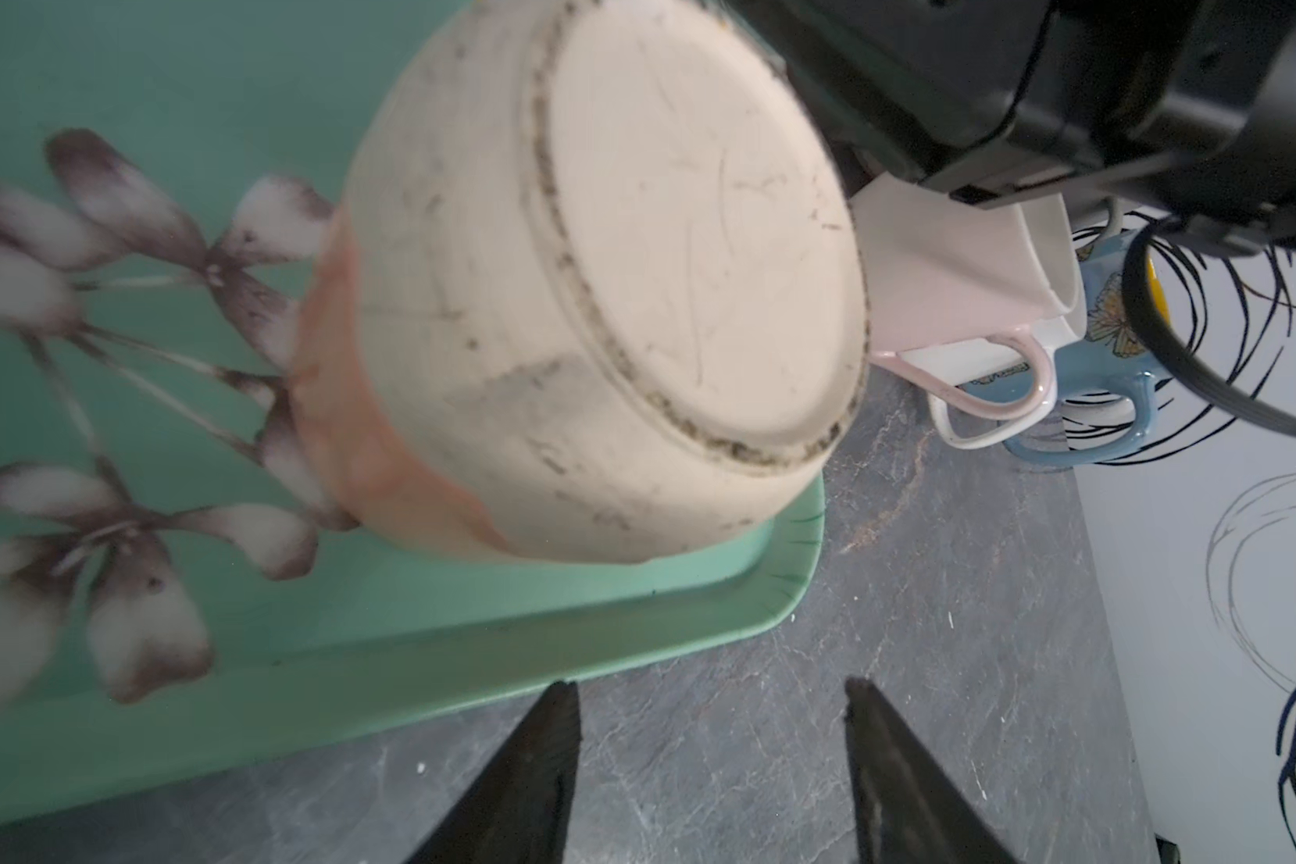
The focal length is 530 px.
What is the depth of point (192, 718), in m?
0.091
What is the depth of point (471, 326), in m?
0.060
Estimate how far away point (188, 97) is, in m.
0.110
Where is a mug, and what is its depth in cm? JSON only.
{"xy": [971, 276], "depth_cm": 19.5}
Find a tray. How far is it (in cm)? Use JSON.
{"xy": [419, 637], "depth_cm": 12.1}
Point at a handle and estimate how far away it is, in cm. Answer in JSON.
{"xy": [1137, 390], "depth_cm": 30.6}
